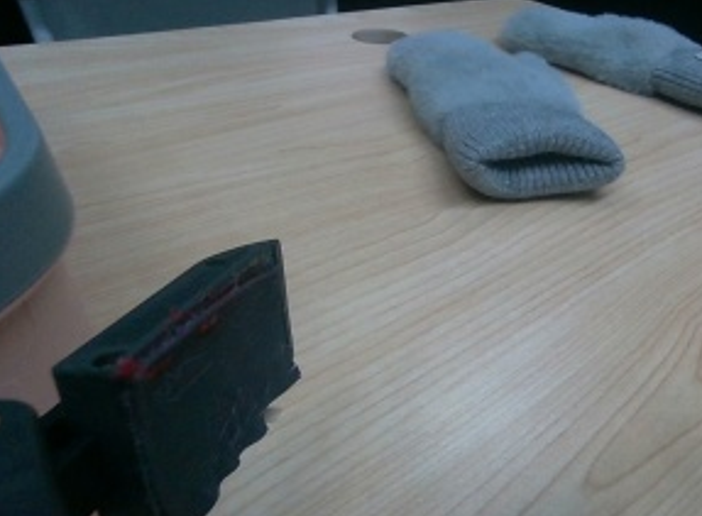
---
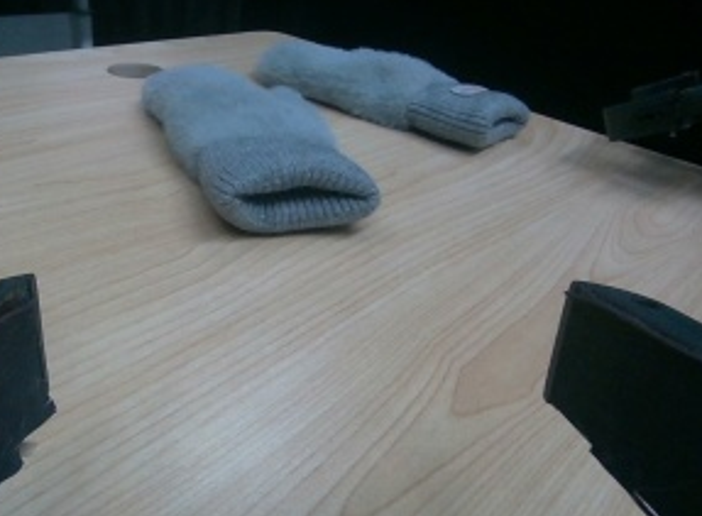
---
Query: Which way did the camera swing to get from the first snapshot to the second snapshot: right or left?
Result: right
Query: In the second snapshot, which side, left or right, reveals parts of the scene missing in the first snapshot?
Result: right
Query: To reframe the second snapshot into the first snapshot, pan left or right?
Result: left
